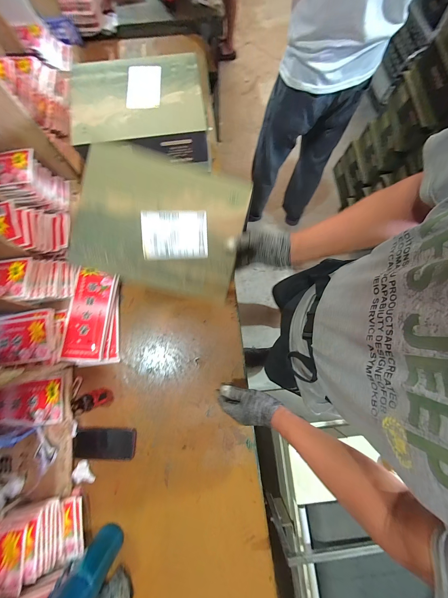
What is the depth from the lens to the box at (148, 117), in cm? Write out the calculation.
Edges: (70, 110), (206, 110)
Physical size across the line of sight: about 36.2 cm
Size in pixels = 206 - 70 = 136 px
Focal length: about 230 px
Depth = focal length * physical size / size in pixels = 230 * 36.2 / 136 = 61.2 cm
